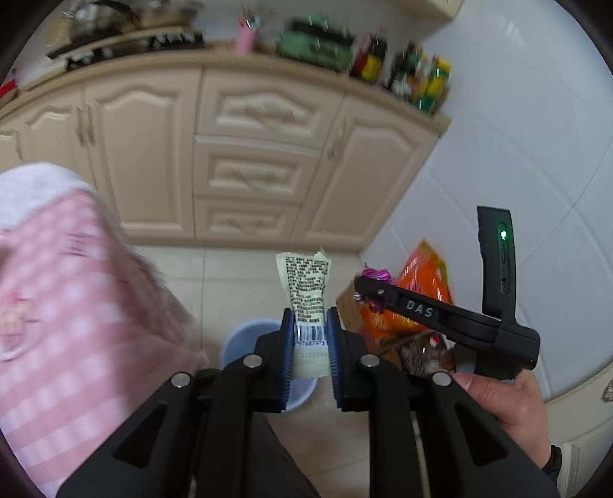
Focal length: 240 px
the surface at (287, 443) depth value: 60.1 cm.
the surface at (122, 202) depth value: 65.1 cm.
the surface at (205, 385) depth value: 6.9 cm.
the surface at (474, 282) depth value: 60.7 cm.
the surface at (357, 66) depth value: 68.7 cm.
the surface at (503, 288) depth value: 11.3 cm.
